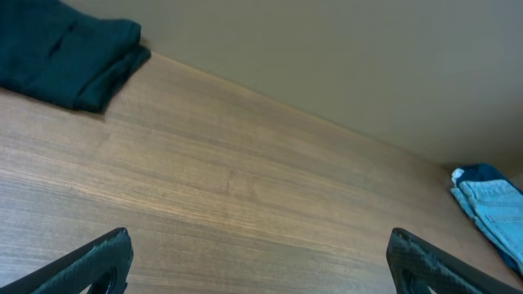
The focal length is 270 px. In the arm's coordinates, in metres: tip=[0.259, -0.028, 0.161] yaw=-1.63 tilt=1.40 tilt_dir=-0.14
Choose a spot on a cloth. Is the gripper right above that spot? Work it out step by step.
Cloth: at (73, 54)
Where the gripper would land: below the image
Offset right in the image ≈ -0.231 m
Offset up in the image ≈ 0.325 m
Image right, in the arm's axes = (cos(yaw), sin(yaw)) = (cos(-1.63), sin(-1.63)) = (-0.059, -0.998)
Image up, in the arm's axes = (-sin(yaw), cos(yaw)) = (0.998, -0.059)
Move = offset right * image right + offset up * image up = -0.231 * (-0.059, -0.998) + 0.325 * (0.998, -0.059) = (0.338, 0.211) m
Goal = tip + move = (0.259, -0.028) + (0.338, 0.211) = (0.597, 0.183) m
Distance to move = sqrt(0.338^2 + 0.211^2) = 0.398 m
Lined up (within 0.02 m)? 0.398 >= 0.02, so no
